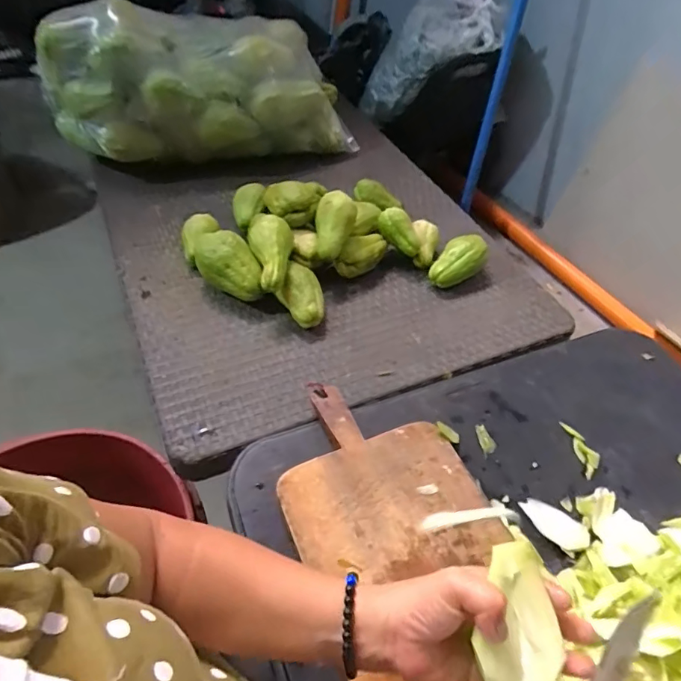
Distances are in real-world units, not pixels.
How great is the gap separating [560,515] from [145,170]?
41.57 inches

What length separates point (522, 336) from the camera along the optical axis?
0.85 metres

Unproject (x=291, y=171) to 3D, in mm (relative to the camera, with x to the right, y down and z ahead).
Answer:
(-122, -413, 1169)

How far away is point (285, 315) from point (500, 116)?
1407 millimetres

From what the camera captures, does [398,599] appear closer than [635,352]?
Yes

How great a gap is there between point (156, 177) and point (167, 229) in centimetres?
21.4

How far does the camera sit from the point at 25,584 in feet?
0.60

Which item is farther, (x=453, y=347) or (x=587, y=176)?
(x=587, y=176)

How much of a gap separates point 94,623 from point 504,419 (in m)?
0.61

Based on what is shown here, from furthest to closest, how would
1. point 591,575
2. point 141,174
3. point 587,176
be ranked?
point 587,176
point 141,174
point 591,575

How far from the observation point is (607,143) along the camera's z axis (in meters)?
1.42

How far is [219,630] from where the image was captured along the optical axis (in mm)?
333

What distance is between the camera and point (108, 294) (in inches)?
68.98

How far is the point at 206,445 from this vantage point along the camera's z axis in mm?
656

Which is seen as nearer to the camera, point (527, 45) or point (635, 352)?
point (635, 352)

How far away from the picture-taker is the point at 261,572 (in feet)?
1.14

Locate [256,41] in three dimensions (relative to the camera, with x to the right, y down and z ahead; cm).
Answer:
(-18.7, -65.9, 105.5)

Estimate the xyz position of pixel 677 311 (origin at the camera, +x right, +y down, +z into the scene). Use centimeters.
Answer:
(99.1, -8.5, 143.6)

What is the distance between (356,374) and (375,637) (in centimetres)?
46.1

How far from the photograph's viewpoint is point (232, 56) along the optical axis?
107.7 cm

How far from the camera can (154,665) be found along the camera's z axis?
20.5cm

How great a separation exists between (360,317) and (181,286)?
32.4 cm

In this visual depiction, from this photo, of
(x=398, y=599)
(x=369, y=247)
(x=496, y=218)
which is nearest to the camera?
(x=398, y=599)
